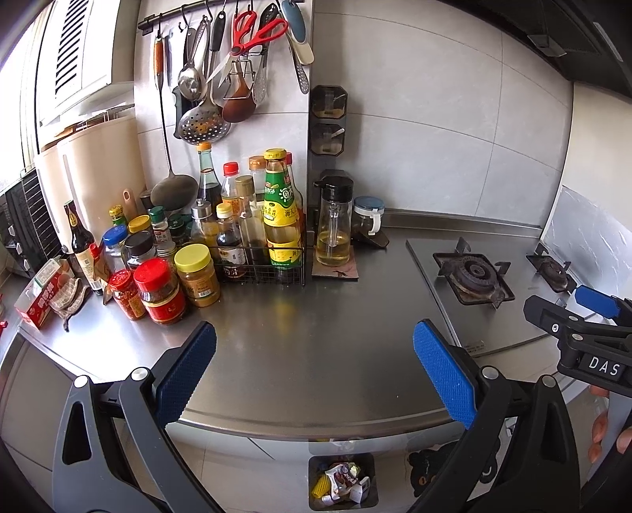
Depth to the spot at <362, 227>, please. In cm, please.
63.2 centimetres
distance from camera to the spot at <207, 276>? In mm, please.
417 millimetres
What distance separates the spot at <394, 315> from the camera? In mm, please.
446 millimetres
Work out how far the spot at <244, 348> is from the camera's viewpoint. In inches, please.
14.7 inches
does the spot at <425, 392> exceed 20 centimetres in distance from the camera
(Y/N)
Y
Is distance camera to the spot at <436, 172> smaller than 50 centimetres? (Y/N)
N
